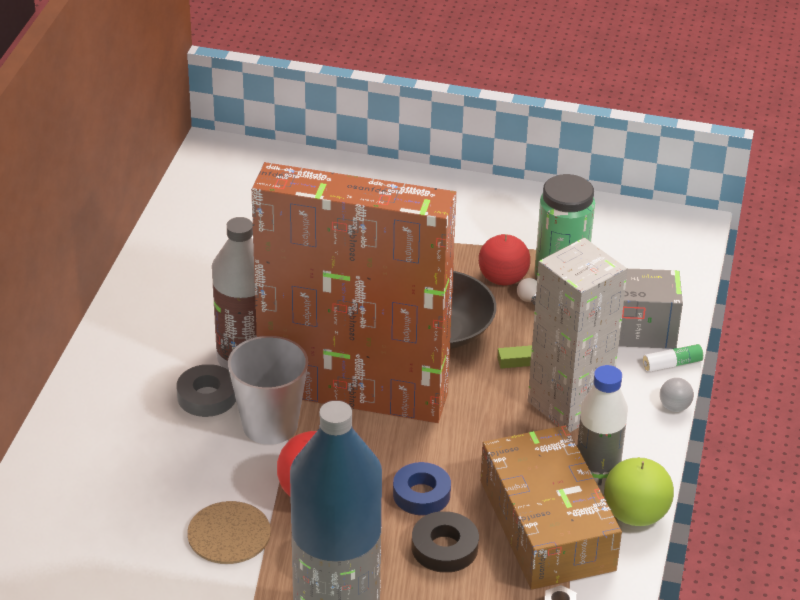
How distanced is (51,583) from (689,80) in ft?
8.744

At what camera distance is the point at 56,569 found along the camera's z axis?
2117 mm

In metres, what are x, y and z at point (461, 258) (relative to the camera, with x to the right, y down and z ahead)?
(0.078, -0.053, 2.531)

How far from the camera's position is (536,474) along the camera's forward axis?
7.054 ft

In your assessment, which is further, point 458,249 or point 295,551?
point 458,249

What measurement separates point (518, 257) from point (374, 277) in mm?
326

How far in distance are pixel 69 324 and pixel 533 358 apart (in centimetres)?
55.9

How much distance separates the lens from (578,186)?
2.422 m

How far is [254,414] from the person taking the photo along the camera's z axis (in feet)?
7.318

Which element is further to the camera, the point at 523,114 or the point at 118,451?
the point at 523,114

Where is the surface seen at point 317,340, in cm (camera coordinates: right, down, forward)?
(-9.3, 4.6, 225.8)

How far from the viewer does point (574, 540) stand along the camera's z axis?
6.813 feet

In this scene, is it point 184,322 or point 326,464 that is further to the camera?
point 184,322

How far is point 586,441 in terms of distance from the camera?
217.2 cm

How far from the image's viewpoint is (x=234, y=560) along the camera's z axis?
212.4cm

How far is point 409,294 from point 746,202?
6.718ft

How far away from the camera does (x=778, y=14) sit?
4658 mm
